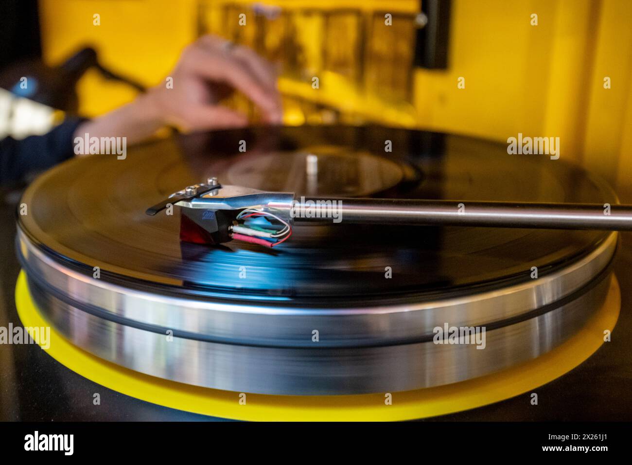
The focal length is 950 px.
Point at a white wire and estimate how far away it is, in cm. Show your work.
Position in the image: (269, 214)
Edges: (242, 210), (289, 231)
Apparent span = √((289 - 242)² + (231 - 210)²) = 51 px
Real span ≈ 2.3 cm
Depth = focal length · real span / apparent span = 950 · 2.3 / 51 = 42.8 cm
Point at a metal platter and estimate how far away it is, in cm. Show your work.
Position in the image: (313, 268)
Edges: (21, 259), (605, 264)
Apparent span = √((605 - 21)² + (264 - 259)²) = 584 px
Real span ≈ 26.3 cm
Depth = focal length · real span / apparent span = 950 · 26.3 / 584 = 42.8 cm
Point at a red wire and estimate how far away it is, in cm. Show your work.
Position in the image: (255, 239)
Edges: (233, 233), (286, 240)
Apparent span = √((286 - 233)² + (240 - 233)²) = 53 px
Real span ≈ 2.4 cm
Depth = focal length · real span / apparent span = 950 · 2.4 / 53 = 43.0 cm
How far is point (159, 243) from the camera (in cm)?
45.1
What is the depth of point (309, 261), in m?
0.431
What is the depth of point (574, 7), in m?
0.635
